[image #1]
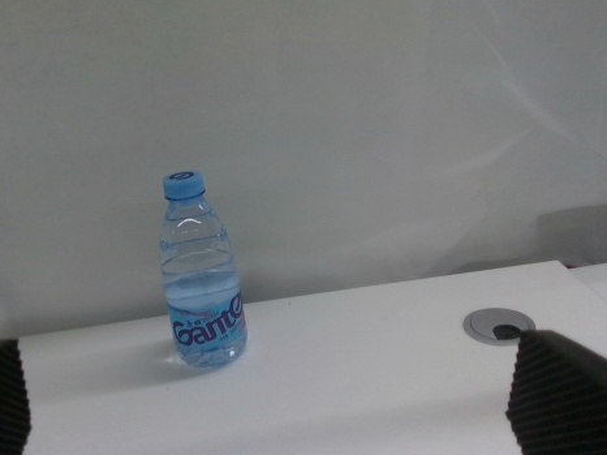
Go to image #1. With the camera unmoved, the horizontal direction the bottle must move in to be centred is right.
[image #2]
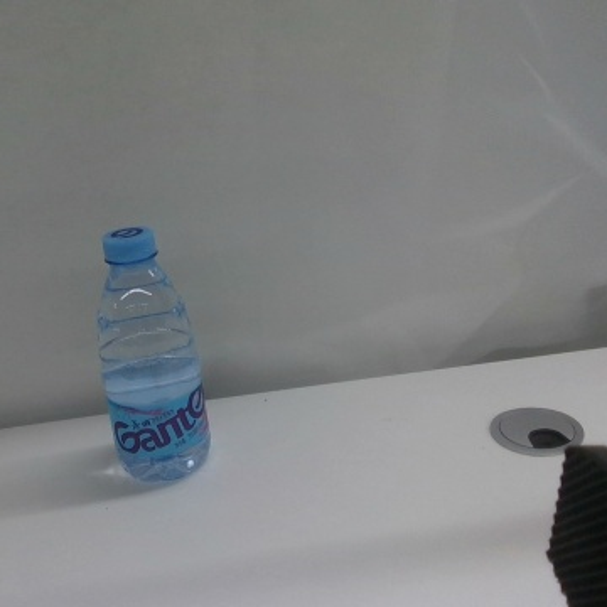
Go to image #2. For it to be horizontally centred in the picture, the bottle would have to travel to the right.
